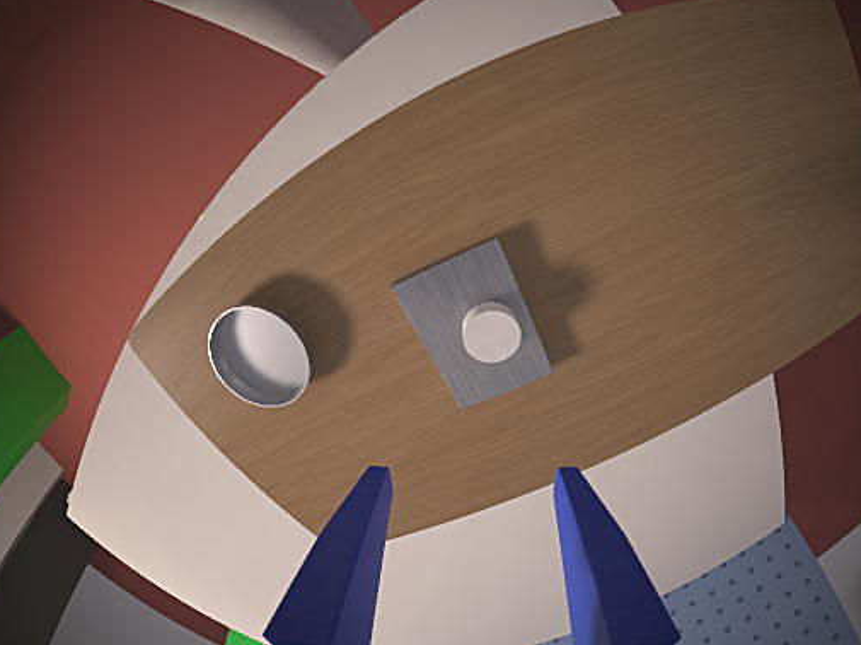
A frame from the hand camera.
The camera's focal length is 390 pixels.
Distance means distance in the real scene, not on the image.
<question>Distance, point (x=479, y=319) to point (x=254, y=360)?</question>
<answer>15.0 centimeters</answer>
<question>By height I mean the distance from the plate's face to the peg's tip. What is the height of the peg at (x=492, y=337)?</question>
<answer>1.2 centimeters</answer>
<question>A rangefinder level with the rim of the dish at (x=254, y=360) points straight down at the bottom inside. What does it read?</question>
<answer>1.1 centimeters</answer>
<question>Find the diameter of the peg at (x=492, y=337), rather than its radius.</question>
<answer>3.1 centimeters</answer>
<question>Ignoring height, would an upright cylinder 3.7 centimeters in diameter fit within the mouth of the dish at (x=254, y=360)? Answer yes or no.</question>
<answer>yes</answer>
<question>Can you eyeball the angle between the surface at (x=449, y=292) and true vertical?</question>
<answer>90 deg</answer>
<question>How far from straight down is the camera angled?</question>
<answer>25 deg</answer>
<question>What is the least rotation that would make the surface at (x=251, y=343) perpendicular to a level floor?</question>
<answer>90 deg</answer>
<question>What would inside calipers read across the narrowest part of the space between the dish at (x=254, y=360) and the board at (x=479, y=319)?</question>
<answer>6.2 centimeters</answer>
